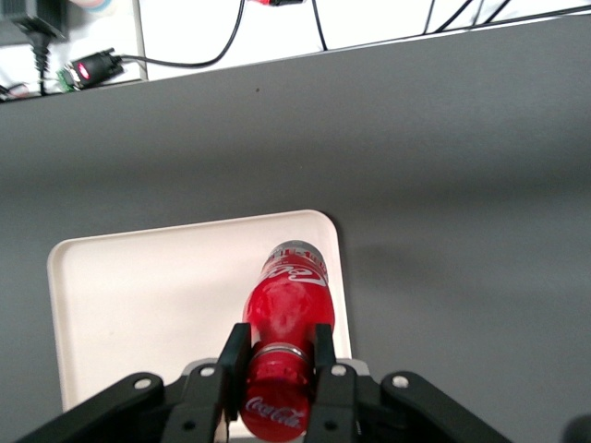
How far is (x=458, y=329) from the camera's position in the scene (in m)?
0.416

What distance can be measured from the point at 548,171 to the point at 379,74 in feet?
0.741

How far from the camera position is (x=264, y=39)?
0.442 meters

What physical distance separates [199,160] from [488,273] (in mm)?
375

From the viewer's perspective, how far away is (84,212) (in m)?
0.462

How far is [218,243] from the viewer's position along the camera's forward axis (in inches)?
17.50

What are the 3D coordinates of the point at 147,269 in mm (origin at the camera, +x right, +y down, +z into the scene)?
(-195, 61, 454)

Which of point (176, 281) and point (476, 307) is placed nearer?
point (476, 307)

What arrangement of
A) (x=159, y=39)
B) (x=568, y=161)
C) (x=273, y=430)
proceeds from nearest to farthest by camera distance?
(x=273, y=430)
(x=568, y=161)
(x=159, y=39)

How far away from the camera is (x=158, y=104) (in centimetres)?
45.1

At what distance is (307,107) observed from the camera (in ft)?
1.419

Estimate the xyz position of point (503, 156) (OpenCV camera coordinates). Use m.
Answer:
(0.237, -0.076, 0.410)

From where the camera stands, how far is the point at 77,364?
465 mm

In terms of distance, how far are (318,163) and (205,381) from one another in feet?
1.154

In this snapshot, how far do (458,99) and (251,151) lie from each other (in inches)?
9.97

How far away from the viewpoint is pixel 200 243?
44.7 cm

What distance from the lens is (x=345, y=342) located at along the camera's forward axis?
42.9 cm

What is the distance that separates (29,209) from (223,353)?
484 mm

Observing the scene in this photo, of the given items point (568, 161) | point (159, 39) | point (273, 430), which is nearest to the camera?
point (273, 430)

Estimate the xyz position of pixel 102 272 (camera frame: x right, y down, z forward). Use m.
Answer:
(-0.258, 0.066, 0.461)

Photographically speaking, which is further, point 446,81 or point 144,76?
point 144,76

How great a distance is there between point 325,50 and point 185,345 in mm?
410
